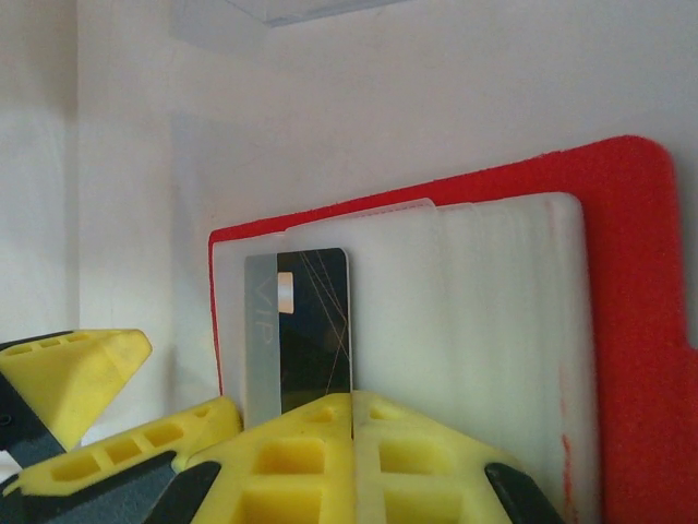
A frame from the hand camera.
The black credit card seen at (311, 329) lies at roughly 11.6 cm from the camera.
The distance from the camera to pixel (563, 28) is 7.2 cm.
Relative to the camera, pixel (454, 87) sits at a depth of 8.9 cm.
